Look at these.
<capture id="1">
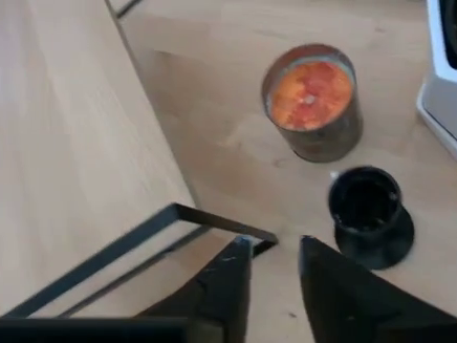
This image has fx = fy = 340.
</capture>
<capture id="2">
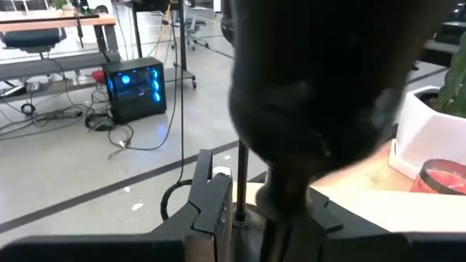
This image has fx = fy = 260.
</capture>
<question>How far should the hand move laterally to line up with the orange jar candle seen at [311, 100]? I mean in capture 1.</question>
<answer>5.0 centimeters right.</answer>
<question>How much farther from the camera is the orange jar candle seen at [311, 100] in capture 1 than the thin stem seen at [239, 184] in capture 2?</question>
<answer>13.0 centimeters.</answer>
